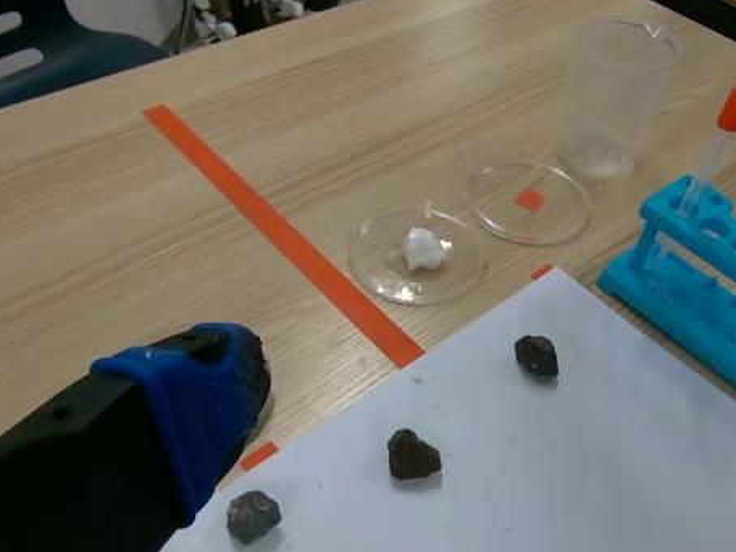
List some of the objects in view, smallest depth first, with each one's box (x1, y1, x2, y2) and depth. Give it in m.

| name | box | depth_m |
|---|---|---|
| dark gray rock | [226, 491, 282, 546] | 0.288 |
| dark gray rock | [387, 429, 442, 481] | 0.317 |
| dark gray rock | [515, 336, 558, 378] | 0.365 |
| white cotton ball | [404, 228, 449, 271] | 0.413 |
| clear petri dish | [349, 207, 486, 305] | 0.419 |
| clear plastic beaker | [558, 18, 680, 178] | 0.424 |
| clear petri dish | [468, 161, 592, 245] | 0.472 |

